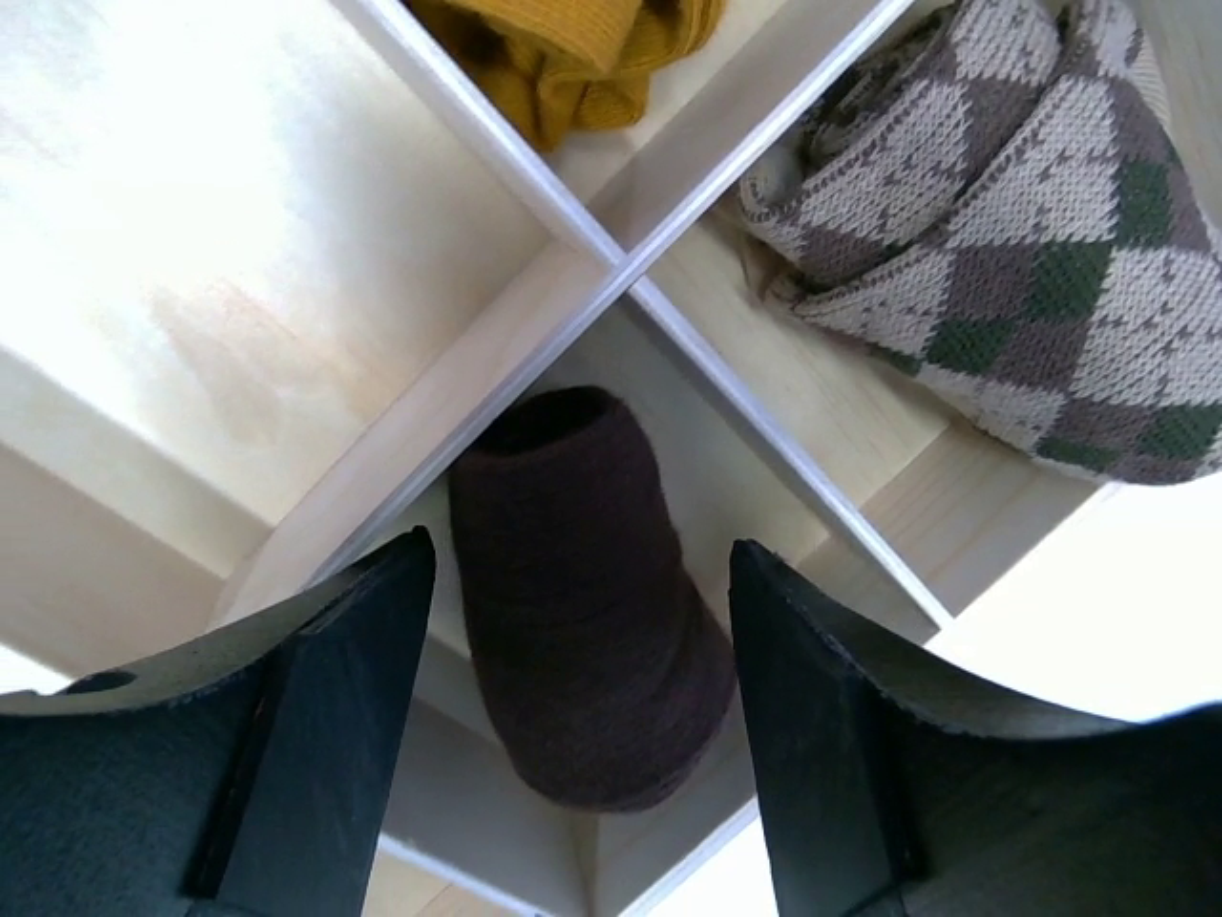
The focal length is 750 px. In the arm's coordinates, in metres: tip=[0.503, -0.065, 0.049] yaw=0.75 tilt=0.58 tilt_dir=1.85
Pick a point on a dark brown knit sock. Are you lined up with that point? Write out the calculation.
Dark brown knit sock: pixel (600, 650)
Where the gripper would land: (578, 552)
Error right in the picture: about -0.001 m
Error up in the picture: about -0.009 m
Picture right, in the arm's axes = (cos(yaw), sin(yaw)) = (cos(0.75), sin(0.75)) = (0.732, 0.682)
Picture up, in the arm's axes = (-sin(yaw), cos(yaw)) = (-0.682, 0.732)
Move = error right * picture right + error up * picture up = -0.001 * (0.732, 0.682) + (-0.009) * (-0.682, 0.732) = (0.005, -0.007) m
New position = tip + move = (0.503, -0.065) + (0.005, -0.007) = (0.508, -0.072) m
Length of the move = sqrt(0.005^2 + (-0.007)^2) = 0.009 m
Lined up (within 0.02 m)? 0.009 < 0.02, so yes
